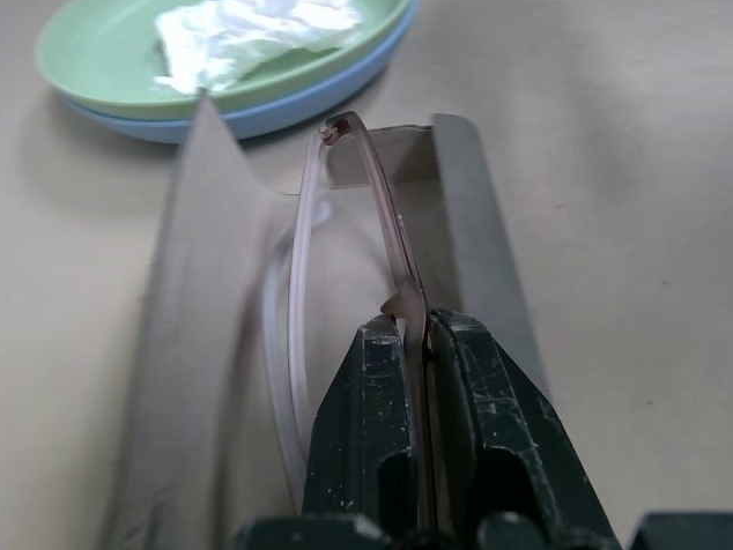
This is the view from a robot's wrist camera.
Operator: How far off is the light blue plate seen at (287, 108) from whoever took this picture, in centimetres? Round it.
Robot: 18 centimeters
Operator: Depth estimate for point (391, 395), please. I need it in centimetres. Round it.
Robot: 7 centimeters
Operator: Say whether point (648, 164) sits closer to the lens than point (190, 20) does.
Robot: yes
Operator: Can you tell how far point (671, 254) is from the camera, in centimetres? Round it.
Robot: 14 centimeters
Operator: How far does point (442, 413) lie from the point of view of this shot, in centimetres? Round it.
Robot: 8 centimeters
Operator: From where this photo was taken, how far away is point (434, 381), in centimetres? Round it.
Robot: 9 centimeters
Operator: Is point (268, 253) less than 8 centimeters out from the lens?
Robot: no
